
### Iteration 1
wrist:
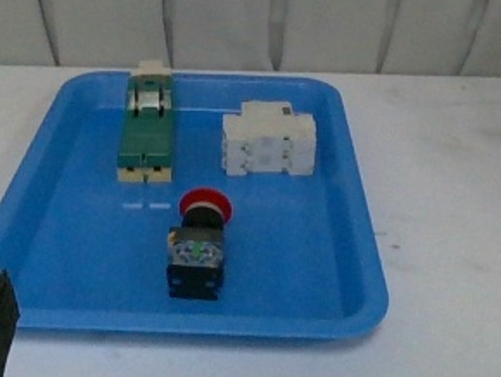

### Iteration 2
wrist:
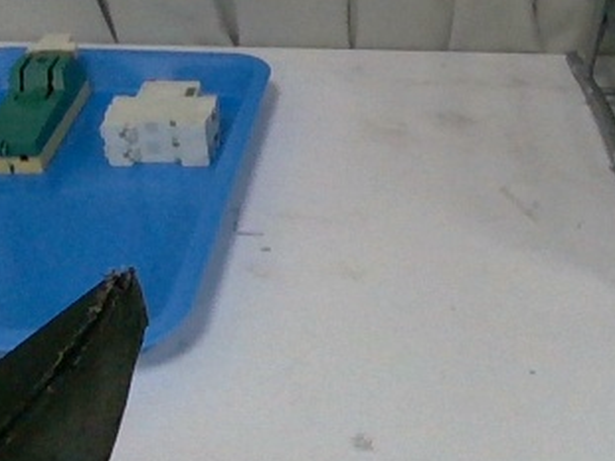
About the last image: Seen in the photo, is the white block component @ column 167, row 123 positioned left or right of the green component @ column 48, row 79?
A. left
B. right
B
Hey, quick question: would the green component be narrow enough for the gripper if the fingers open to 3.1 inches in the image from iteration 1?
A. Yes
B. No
A
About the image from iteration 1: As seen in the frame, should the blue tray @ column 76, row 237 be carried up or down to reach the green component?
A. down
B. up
B
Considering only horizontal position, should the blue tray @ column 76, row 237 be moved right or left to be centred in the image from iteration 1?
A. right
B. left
A
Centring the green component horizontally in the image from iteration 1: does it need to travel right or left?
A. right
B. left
A
